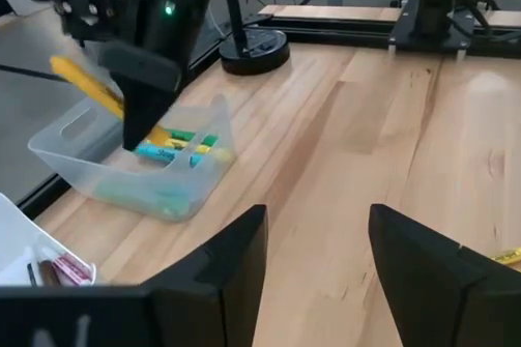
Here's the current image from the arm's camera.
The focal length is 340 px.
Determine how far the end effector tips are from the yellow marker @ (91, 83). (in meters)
0.274 m.
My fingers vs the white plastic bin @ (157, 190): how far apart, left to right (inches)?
5.4 in to the left.
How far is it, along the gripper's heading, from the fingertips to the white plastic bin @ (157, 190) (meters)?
0.196 m.
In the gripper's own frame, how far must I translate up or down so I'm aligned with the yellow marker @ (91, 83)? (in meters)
0.022 m up.
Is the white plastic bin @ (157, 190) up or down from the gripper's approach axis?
Down.
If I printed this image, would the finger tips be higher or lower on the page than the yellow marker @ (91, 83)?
Lower.
